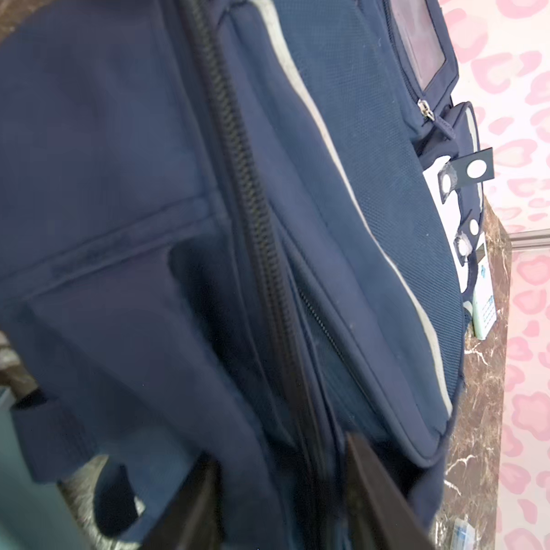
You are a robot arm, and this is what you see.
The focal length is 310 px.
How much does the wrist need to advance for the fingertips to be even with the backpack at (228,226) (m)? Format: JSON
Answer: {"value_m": 0.008}
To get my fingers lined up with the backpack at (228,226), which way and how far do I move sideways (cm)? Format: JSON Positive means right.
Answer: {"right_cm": -1.4}
